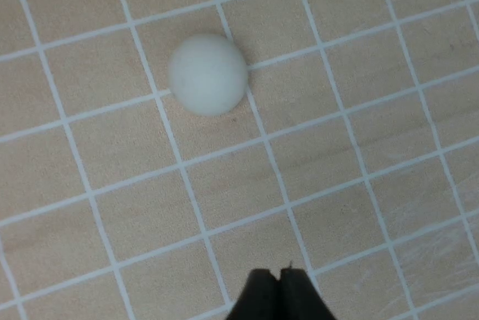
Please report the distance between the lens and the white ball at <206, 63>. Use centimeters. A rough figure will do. 24 centimeters.
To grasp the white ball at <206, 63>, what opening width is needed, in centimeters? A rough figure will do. 4 centimeters.
